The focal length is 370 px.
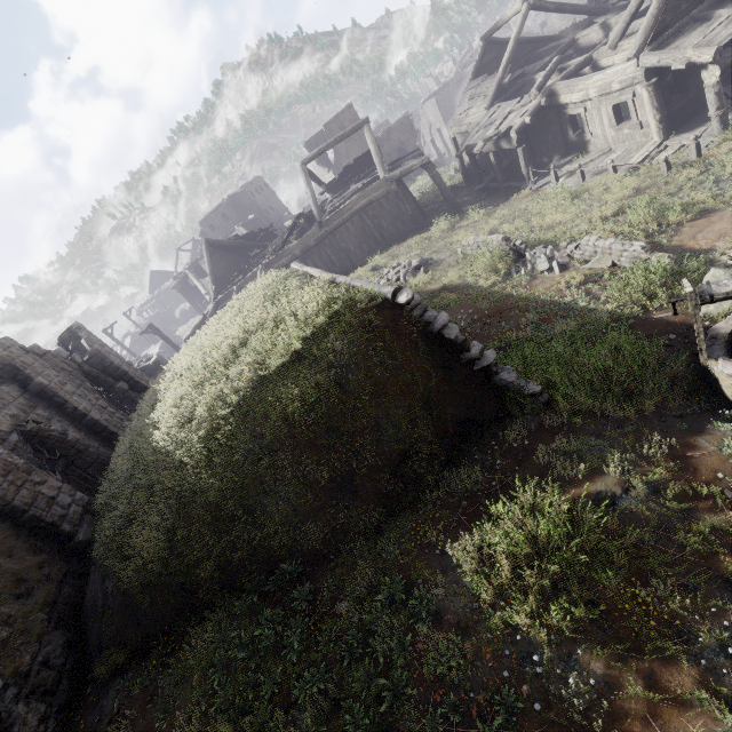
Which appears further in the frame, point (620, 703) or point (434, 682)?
point (434, 682)

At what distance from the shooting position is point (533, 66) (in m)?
22.2

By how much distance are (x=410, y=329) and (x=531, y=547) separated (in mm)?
3444

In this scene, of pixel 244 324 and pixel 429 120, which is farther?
pixel 429 120

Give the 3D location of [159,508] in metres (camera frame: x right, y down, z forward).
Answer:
(-3.28, 2.26, 5.82)

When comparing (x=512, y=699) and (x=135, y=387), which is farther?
(x=135, y=387)

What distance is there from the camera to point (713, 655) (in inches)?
122

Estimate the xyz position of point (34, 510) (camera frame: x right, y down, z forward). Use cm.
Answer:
(-661, 289, 730)

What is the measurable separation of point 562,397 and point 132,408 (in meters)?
16.2

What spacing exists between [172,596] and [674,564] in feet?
21.7

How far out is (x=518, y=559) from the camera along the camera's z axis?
13.8 feet

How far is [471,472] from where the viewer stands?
566 cm

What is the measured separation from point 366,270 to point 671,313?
16288 millimetres

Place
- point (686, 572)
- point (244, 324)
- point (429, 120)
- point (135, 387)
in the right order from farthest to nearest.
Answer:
point (429, 120)
point (135, 387)
point (244, 324)
point (686, 572)

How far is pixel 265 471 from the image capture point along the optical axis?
5.79 meters

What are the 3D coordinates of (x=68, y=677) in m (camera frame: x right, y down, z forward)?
(-4.81, 5.03, 5.91)

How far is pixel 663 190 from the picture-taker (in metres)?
11.2

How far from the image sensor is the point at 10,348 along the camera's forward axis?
1058 cm

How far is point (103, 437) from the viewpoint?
37.9ft

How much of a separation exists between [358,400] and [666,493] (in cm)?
405

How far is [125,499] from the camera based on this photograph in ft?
21.1

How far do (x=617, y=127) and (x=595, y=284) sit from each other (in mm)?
11353

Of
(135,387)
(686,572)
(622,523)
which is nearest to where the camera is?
(686,572)
